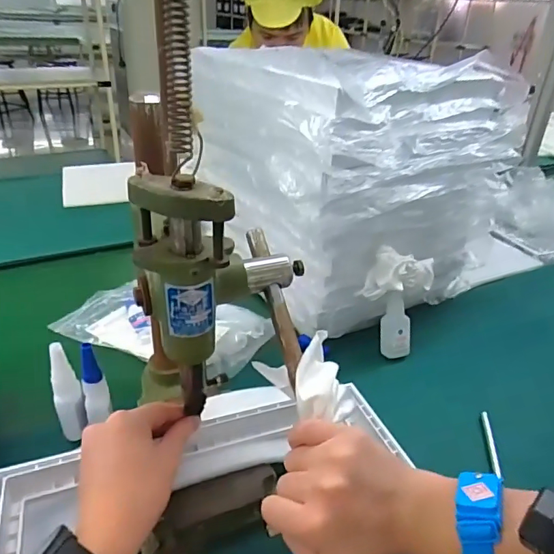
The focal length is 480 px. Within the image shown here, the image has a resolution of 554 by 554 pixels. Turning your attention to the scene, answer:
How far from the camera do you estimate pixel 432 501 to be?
0.32m

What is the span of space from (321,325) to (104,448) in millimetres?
312

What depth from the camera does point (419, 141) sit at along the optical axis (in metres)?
0.51

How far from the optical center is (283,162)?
0.52 metres

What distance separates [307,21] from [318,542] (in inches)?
46.64

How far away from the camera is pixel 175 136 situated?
29.2cm

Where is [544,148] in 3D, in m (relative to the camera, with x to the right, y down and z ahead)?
(0.722, -0.347, 1.287)

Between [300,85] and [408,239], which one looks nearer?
[300,85]

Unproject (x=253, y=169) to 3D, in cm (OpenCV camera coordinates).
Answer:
(-2.9, -13.1, 58.1)

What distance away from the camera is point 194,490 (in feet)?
1.32

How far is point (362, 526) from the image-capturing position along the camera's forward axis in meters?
0.31

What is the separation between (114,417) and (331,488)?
0.542ft

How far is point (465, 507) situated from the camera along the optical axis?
299 mm

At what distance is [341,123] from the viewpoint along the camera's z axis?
467 millimetres

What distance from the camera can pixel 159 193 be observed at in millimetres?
299

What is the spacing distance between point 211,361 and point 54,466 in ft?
0.64

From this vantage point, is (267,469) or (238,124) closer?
(267,469)

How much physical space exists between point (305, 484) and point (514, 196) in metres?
0.86

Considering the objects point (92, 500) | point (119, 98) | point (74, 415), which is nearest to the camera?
point (92, 500)

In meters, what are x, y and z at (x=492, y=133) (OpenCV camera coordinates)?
(0.260, -0.173, 0.575)

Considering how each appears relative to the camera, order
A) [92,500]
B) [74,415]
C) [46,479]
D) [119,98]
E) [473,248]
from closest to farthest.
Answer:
[92,500] < [46,479] < [74,415] < [473,248] < [119,98]

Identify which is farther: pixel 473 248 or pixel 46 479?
pixel 473 248

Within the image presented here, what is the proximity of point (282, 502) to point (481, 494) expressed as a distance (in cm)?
12.9
